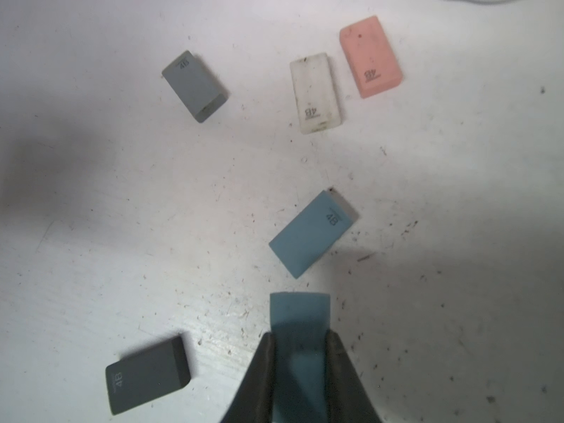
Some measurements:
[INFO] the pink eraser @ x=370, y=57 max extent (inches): 2
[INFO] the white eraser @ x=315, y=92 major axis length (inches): 2
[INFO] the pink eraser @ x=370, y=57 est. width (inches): 1
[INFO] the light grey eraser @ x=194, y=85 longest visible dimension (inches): 2
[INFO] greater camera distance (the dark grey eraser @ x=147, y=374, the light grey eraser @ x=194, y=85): light grey eraser
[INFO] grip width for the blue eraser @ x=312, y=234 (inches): 1
